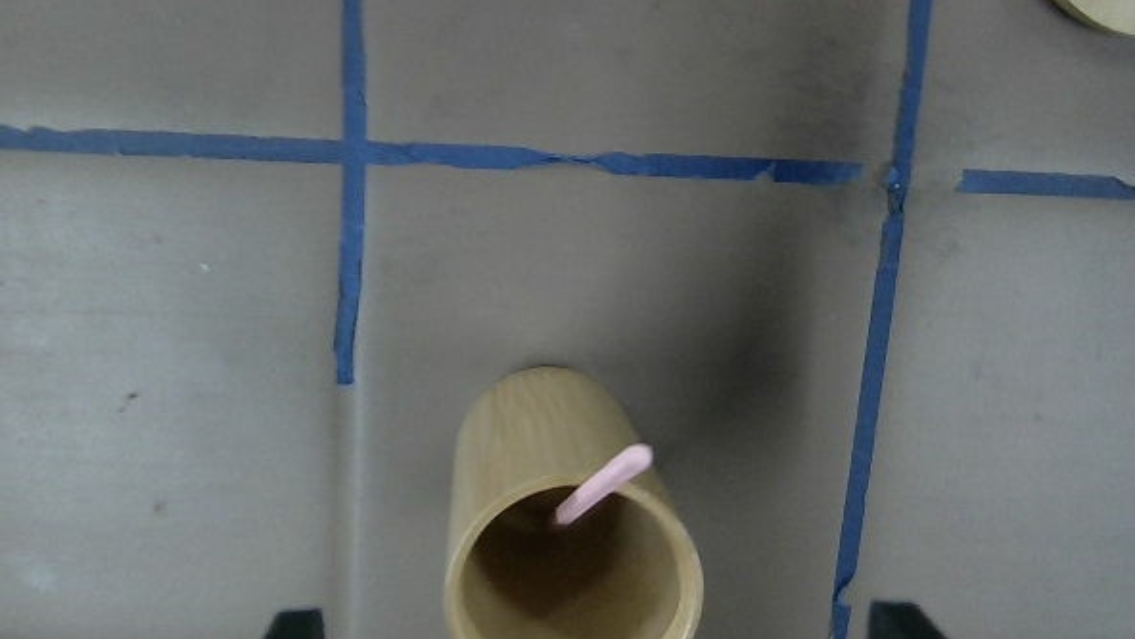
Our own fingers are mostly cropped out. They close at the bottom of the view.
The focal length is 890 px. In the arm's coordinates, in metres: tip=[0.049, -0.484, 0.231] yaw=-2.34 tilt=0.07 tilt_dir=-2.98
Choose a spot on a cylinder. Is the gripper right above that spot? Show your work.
Cylinder: pixel (574, 616)
Going straight down, the gripper lands at: (528, 376)
Gap right in the picture ~ 0.013 m
Gap up in the picture ~ -0.082 m
Picture right, in the arm's axes = (cos(yaw), sin(yaw)) = (cos(-2.34), sin(-2.34)) = (-0.696, -0.718)
Picture up, in the arm's axes = (-sin(yaw), cos(yaw)) = (0.718, -0.696)
Move = gap right * picture right + gap up * picture up = 0.013 * (-0.696, -0.718) + (-0.082) * (0.718, -0.696) = (-0.068, 0.048) m
Target = tip + move = (0.049, -0.484) + (-0.068, 0.048) = (-0.019, -0.436) m
Length of the move = sqrt((-0.068)**2 + 0.048**2) = 0.083 m
Lined up (within 0.02 m)? 0.083 >= 0.02, so no
